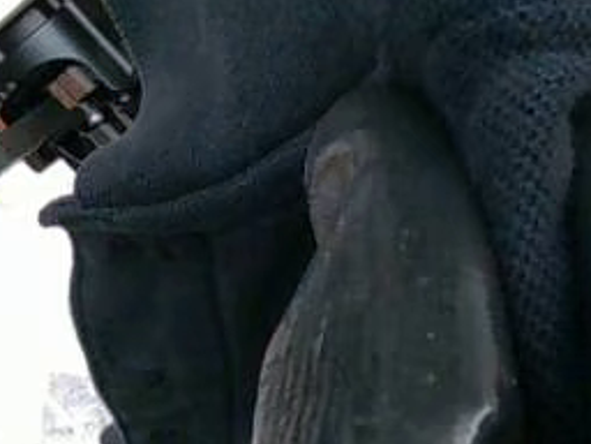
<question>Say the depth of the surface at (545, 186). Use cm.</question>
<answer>6.3 centimeters</answer>
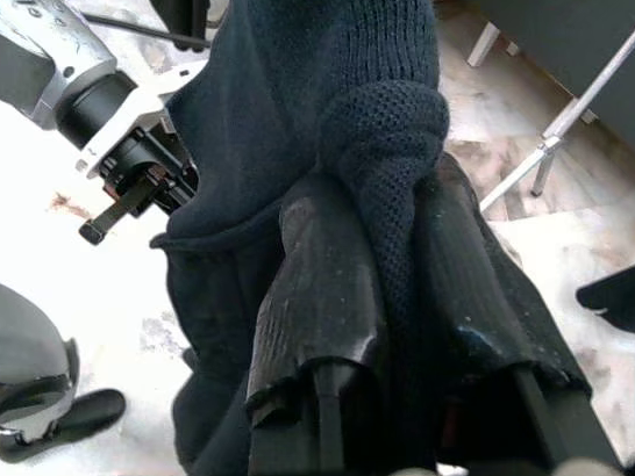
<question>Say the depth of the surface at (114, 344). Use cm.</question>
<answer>84.9 centimeters</answer>
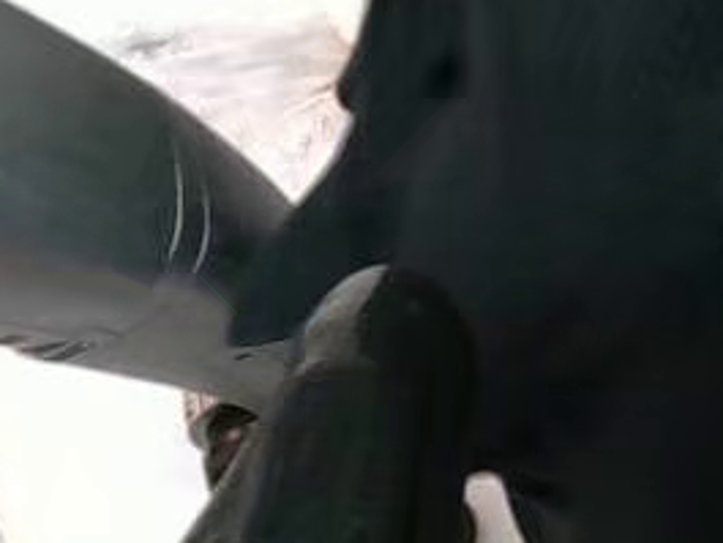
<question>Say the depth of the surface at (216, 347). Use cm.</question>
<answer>38.2 centimeters</answer>
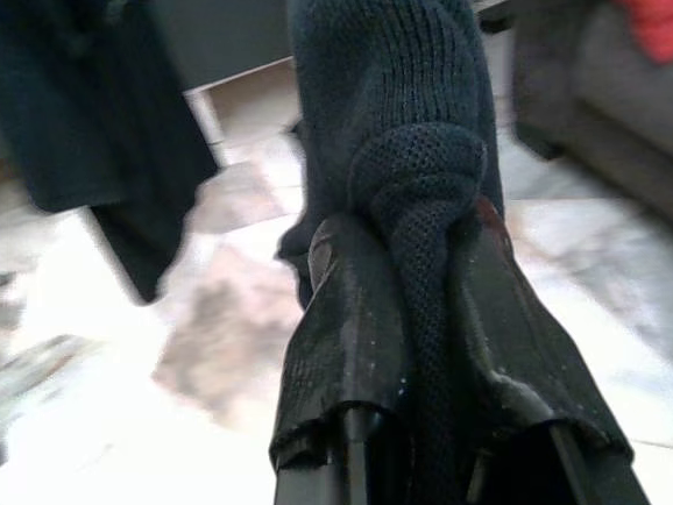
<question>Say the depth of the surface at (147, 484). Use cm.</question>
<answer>75.9 centimeters</answer>
